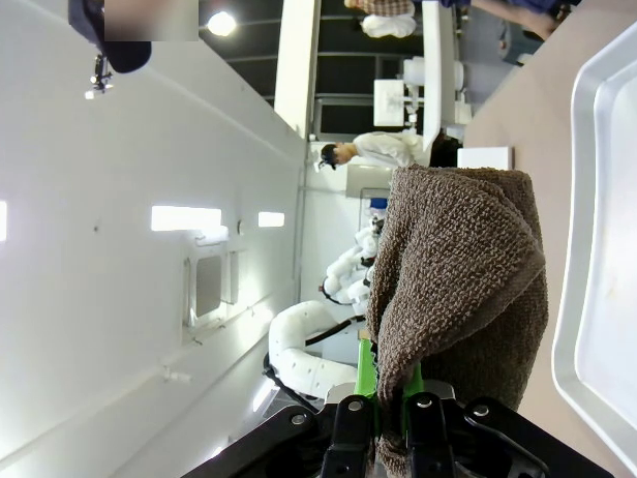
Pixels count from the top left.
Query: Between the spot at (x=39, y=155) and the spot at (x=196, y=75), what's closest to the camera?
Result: The nearer one is the spot at (x=39, y=155).
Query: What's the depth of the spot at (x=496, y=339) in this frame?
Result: The depth is 0.12 m.
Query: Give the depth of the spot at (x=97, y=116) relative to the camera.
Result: About 1.87 m from the camera.
